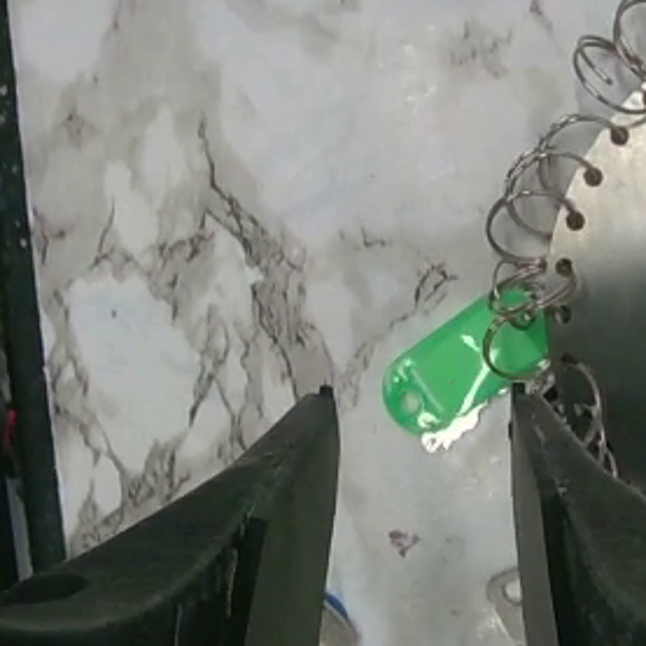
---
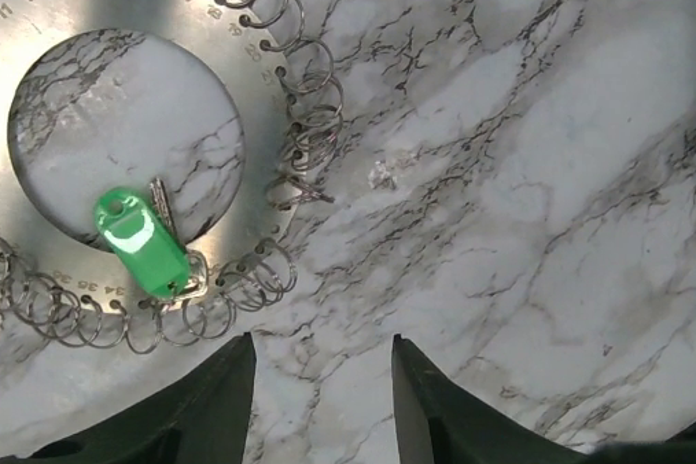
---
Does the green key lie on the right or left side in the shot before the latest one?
right
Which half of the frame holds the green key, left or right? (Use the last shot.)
left
